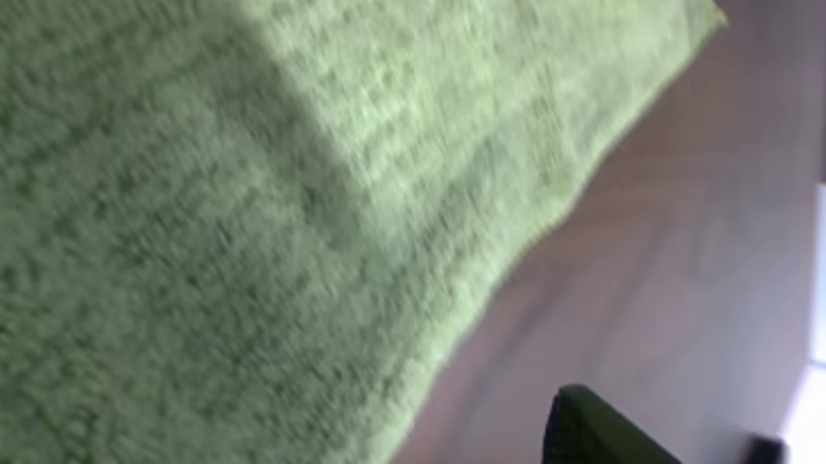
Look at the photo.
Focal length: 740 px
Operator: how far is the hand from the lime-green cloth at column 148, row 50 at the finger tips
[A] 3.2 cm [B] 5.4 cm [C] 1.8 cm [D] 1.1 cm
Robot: B
